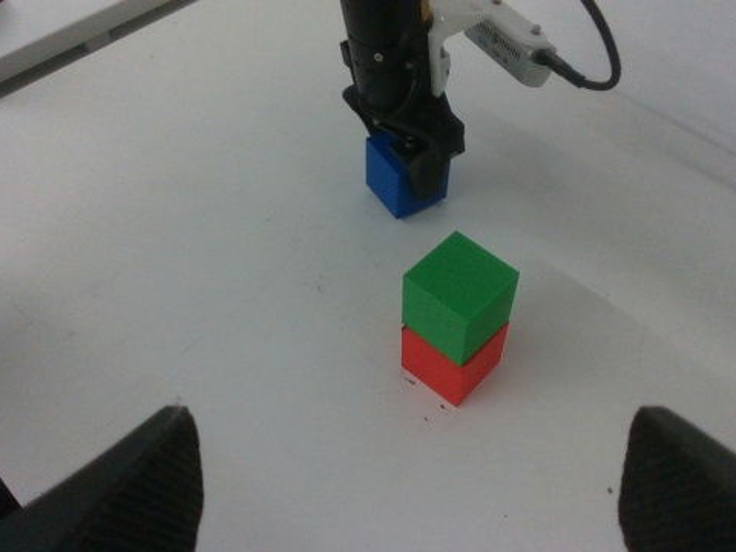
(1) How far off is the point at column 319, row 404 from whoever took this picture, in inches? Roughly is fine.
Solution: 19 inches or so.
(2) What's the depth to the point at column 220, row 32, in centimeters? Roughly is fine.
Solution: Depth: 74 centimeters.
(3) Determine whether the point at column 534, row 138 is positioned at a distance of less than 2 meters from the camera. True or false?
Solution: True.
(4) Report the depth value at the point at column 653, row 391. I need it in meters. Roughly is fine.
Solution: Its depth is about 0.49 meters.
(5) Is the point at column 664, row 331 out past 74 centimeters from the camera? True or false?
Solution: False.
